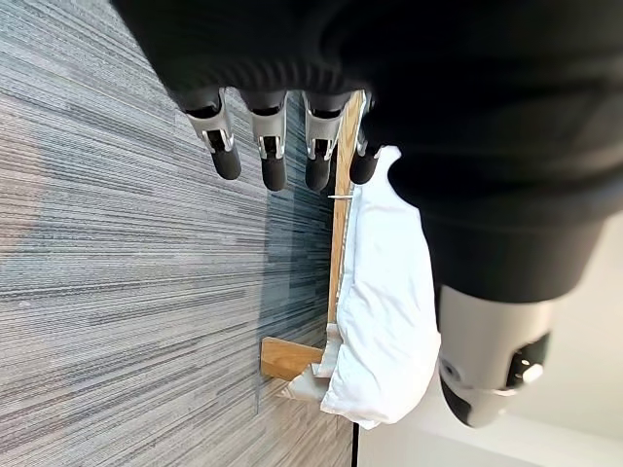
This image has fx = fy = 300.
Could you figure out which of the point at [445, 219] and the point at [534, 407] is farther away? Answer: point at [534, 407]
Looking at this photo, what's the depth of the point at [590, 162], in meters? Answer: 0.052
How far is the point at [494, 414] away from the point at [534, 407], in meters? Answer: 1.698
How far apart are the point at [453, 146] and the point at [122, 208] in real space, point to point, in meters? Answer: 0.688
Give an estimate of the distance between the point at [296, 245] and the point at [590, 162]. Use meters. Answer: 1.100
What's the range from the camera to the point at [296, 245], in meters? Answer: 1.144
